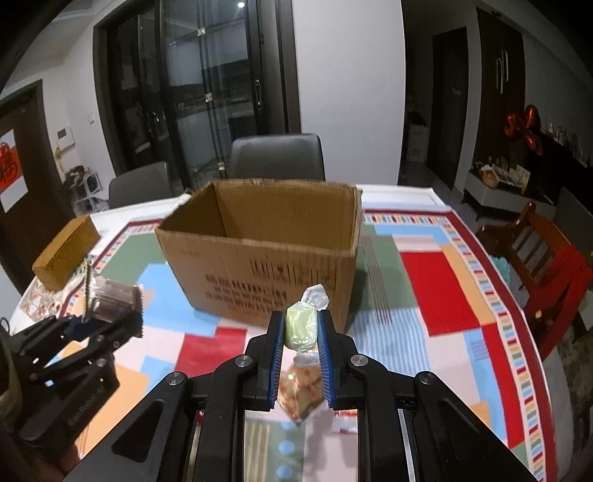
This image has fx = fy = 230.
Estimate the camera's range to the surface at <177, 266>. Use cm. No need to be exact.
26 cm
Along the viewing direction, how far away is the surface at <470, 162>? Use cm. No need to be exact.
177 cm
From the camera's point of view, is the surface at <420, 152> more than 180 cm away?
yes
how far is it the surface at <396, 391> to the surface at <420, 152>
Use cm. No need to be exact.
369 cm
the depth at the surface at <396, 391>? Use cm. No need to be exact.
6 cm
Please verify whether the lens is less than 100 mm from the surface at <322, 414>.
no
